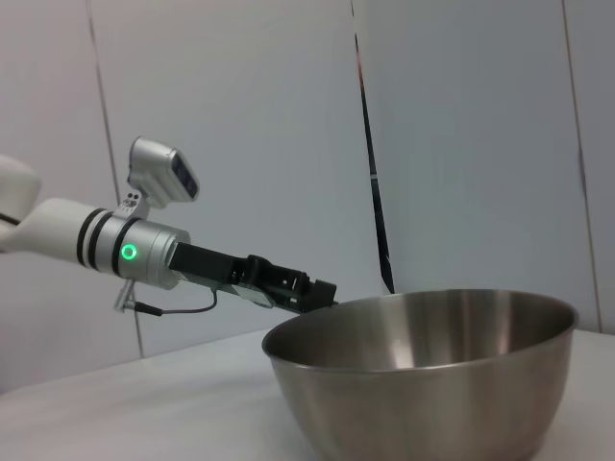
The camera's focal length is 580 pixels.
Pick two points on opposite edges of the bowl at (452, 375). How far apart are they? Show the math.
Real size ≈ 18.0 cm
Edges: (276, 375), (566, 375)
Size in pixels = 566 - 276 = 290 px
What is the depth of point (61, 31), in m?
0.753
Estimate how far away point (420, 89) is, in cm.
83.7
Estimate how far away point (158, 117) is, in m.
0.808
